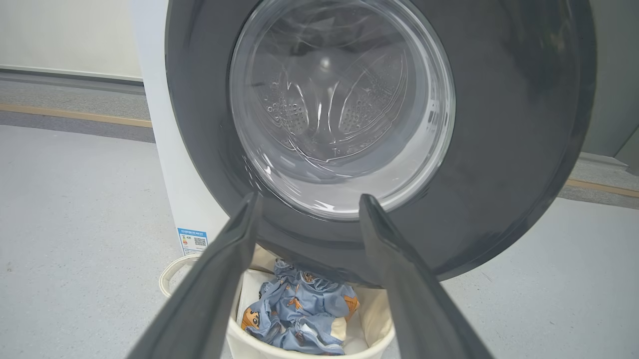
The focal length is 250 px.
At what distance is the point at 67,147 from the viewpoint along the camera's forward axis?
1.047m

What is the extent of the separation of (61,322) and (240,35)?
69.3cm

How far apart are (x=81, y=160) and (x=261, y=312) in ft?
3.671

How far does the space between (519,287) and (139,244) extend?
116.2 centimetres

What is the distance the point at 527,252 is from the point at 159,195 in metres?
1.377

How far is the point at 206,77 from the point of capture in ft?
1.220

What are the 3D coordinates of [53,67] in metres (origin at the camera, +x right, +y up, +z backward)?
(-1.434, 0.584, -1.225)

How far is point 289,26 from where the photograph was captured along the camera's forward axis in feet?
1.175

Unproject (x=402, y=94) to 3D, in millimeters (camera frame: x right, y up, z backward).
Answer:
(135, 129, -390)

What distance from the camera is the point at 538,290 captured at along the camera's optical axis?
2.451 feet

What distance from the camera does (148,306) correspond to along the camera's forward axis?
0.545 m

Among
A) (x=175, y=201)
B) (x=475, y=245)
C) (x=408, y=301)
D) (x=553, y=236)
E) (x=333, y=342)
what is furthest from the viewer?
(x=553, y=236)

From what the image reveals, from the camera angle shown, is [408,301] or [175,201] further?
[175,201]

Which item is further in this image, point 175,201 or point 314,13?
point 175,201

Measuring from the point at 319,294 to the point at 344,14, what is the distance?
1.455ft

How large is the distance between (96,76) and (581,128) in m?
1.853

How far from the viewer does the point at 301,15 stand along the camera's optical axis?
346 millimetres

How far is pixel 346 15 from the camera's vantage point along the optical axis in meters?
0.343

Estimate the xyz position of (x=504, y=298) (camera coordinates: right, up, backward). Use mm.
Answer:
(555, -370, -706)

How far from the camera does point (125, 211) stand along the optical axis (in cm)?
78.5

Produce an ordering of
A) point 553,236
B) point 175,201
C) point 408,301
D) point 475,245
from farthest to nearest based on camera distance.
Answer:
point 553,236
point 175,201
point 475,245
point 408,301

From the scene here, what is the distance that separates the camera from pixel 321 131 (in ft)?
1.515

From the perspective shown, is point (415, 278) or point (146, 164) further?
point (146, 164)
